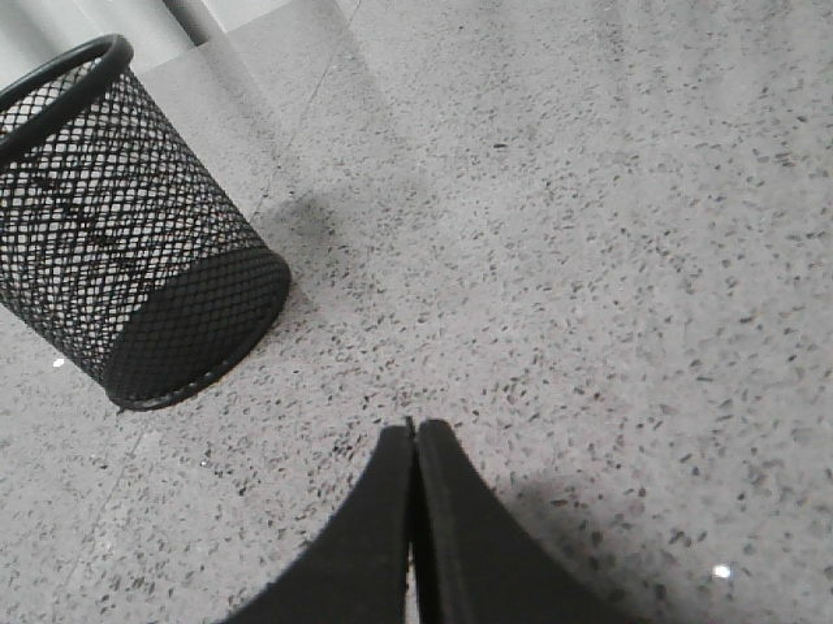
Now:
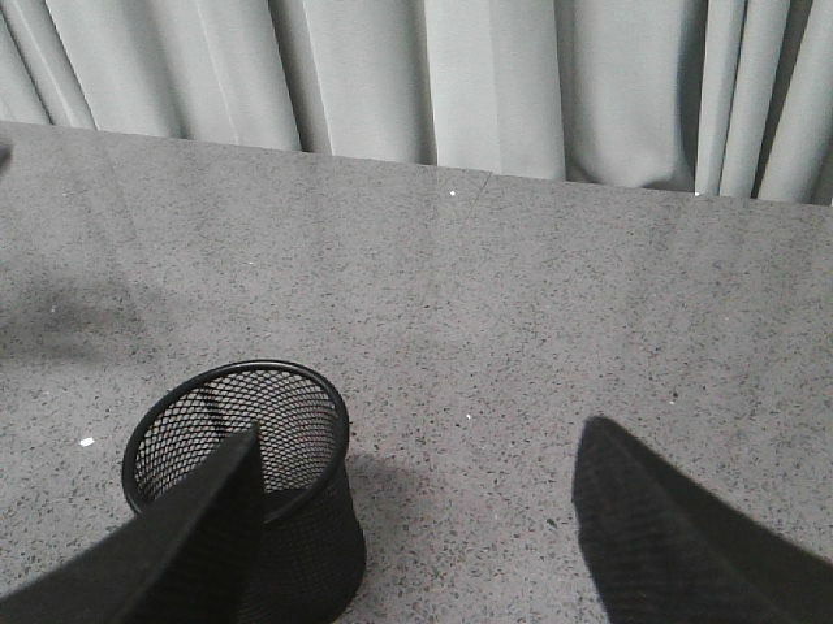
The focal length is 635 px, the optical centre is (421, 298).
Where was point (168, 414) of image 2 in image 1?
out of view
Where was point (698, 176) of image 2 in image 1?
out of view
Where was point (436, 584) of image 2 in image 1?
[373, 256]
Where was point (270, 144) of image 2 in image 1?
[166, 59]
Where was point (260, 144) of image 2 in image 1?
[158, 64]
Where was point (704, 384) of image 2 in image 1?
out of view
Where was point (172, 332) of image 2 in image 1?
hidden
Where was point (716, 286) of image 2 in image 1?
out of view
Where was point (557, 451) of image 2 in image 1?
[494, 93]
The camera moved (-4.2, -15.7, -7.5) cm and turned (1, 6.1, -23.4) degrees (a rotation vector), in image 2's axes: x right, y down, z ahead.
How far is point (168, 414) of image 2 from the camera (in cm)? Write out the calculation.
Same point in image 1: out of view, so can't triangulate
Depth by eye ≈ 27.4 cm
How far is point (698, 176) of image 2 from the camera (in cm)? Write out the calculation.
Same point in image 1: out of view, so can't triangulate
Depth by eye ≈ 57.8 cm
